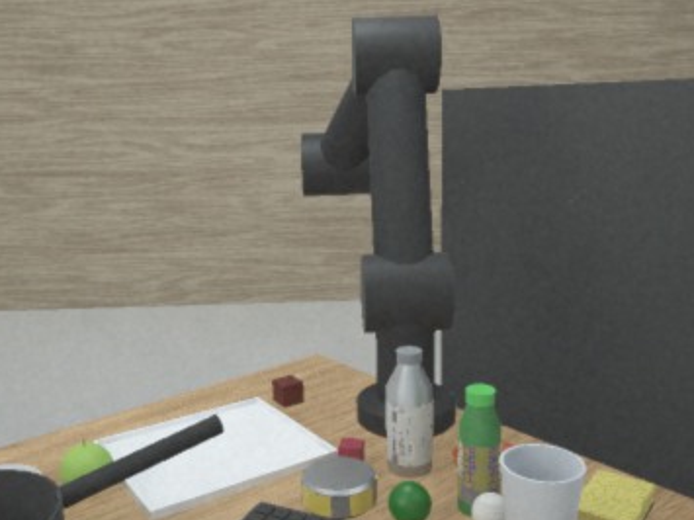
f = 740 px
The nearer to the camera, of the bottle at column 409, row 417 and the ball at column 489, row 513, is the ball.
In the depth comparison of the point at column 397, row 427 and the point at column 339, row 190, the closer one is the point at column 397, row 427.
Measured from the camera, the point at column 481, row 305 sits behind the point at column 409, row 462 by 23 inches.
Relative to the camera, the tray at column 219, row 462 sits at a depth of 36 inches.
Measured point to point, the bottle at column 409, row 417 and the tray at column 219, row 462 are 10 inches apart.
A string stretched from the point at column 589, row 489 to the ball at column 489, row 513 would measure 5 inches.
